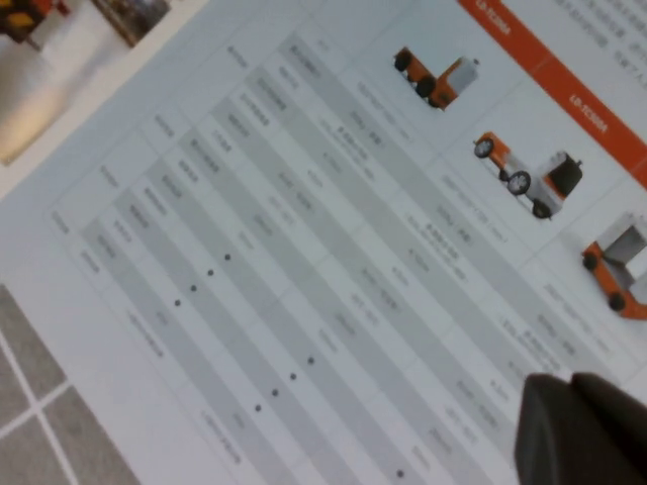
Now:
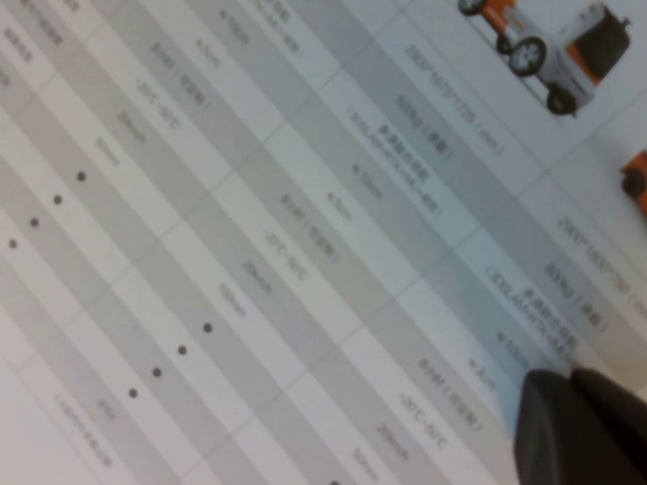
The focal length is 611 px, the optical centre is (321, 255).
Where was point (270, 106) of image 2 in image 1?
[354, 212]
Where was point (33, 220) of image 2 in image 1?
[193, 287]
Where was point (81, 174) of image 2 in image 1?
[227, 255]
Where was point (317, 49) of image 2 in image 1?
[385, 177]
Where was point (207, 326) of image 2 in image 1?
[311, 360]
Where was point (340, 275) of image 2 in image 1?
[401, 322]
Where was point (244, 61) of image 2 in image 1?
[337, 184]
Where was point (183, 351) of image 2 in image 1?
[293, 377]
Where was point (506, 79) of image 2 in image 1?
[506, 196]
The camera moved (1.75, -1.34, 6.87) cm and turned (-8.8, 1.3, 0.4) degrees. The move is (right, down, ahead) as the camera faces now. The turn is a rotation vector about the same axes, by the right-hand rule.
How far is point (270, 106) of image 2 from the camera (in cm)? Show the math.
Same point in image 1: (354, 212)
Lens distortion: small
With the camera's turn undone = (354, 212) rotated by (8.8, -1.3, -0.4) degrees = (340, 116)
Disparity in x = 340 - 270 = 70 px
Pixels from centre = 340 - 321 = 19 px
Depth = (focal length * move right - pixels from centre * move ahead) / disparity = (611 * 1.75 - 19 * 6.87) / 70 = (1069.25 - 130.53) / 70 = 938.72 / 70 = 13.4 cm
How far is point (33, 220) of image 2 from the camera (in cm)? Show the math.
Same point in image 1: (193, 287)
Lens distortion: small
With the camera's turn undone = (193, 287) rotated by (8.8, -1.3, -0.4) degrees = (178, 194)
Disparity in x = 178 - 33 = 145 px
Pixels from centre = 178 - 321 = -143 px
Depth = (focal length * move right - pixels from centre * move ahead) / disparity = (611 * 1.75 - (-143) * 6.87) / 145 = (1069.25 - (-982.41)) / 145 = 2051.66 / 145 = 14.1 cm
